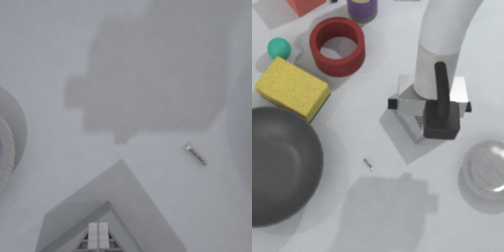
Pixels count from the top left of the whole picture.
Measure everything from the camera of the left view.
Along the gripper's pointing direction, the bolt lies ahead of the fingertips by 6.8 cm.
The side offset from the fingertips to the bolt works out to 8.6 cm to the right.
